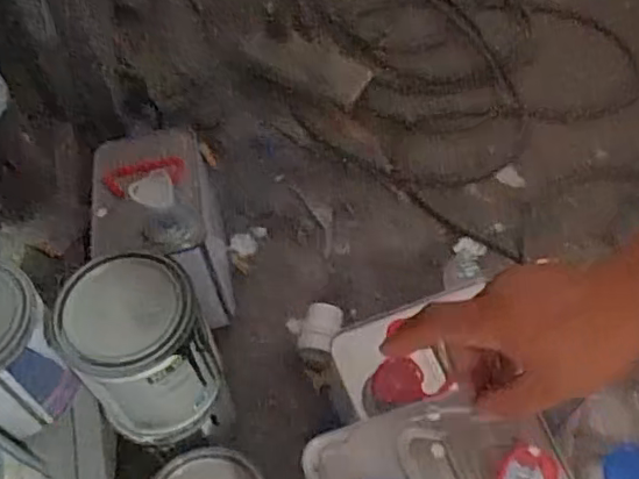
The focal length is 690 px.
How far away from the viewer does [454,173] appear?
92.4 cm

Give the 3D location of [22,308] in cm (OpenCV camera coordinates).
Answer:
(-22.5, 5.3, 52.1)

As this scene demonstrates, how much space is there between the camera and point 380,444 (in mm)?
470

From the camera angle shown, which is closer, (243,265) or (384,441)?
(384,441)

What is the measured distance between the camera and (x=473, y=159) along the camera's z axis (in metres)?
0.935

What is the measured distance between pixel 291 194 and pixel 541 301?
1.795ft

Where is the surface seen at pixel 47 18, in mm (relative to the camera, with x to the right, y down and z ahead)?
(-275, -224, 693)

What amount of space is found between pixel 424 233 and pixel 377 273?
8.6 centimetres

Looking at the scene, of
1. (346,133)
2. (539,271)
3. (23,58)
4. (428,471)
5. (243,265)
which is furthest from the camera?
(346,133)

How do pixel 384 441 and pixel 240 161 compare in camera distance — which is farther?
pixel 240 161

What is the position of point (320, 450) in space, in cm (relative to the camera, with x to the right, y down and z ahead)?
(0.1, 14.4, 46.8)

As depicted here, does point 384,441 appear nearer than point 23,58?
Yes

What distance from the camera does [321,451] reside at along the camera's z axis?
0.468 meters

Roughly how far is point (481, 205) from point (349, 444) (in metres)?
0.506

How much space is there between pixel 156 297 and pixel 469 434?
248 mm

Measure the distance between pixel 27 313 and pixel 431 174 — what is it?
0.566 meters

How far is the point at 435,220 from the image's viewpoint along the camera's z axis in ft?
2.933

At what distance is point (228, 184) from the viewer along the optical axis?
0.870 m

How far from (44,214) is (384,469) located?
1.469ft

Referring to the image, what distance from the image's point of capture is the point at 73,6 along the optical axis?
2.327 feet

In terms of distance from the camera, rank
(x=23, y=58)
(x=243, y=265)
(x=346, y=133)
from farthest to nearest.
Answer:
1. (x=346, y=133)
2. (x=243, y=265)
3. (x=23, y=58)

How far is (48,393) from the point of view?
60.0 cm

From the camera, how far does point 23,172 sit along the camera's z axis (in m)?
0.679
